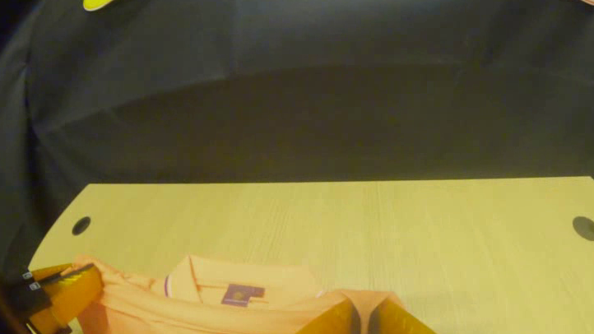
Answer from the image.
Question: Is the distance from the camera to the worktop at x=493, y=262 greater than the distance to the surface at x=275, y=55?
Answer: no

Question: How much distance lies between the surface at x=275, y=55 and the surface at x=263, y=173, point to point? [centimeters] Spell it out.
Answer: nineteen centimetres

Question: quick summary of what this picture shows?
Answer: Grippers are holding a peach-orange garment over a pale wood-grain table, with dark fabric behind it.

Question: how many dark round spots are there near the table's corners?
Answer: Two

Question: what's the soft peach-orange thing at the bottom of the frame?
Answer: It's a collared shirt.

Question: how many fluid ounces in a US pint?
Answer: 16 fluid ounces

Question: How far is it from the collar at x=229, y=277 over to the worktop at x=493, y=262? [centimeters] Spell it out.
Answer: twenty-seven centimetres

